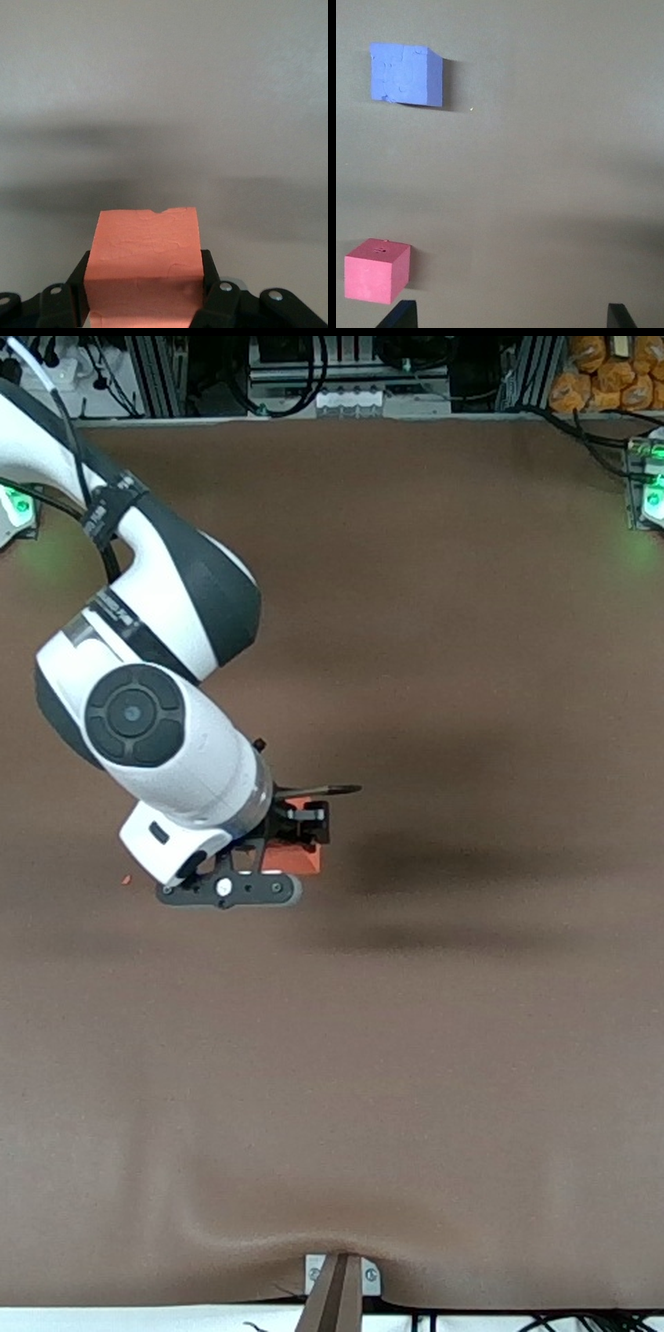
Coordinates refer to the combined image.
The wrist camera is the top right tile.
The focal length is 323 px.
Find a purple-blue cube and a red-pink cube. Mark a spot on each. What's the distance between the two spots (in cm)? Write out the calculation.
Purple-blue cube: at (405, 73), depth ≈ 34.1 cm
Red-pink cube: at (377, 273), depth ≈ 40.2 cm
Difference in the image plane ≈ 23.5 cm
Depth difference = 40.2 - 34.1 = 6.1 cm
Distance = sqrt(difference in the image plane^2 + depth difference^2) = sqrt(23.5^2 + 6.1^2) = 24.3 cm
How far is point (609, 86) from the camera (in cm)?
39.6
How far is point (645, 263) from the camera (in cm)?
45.4
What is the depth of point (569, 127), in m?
0.41
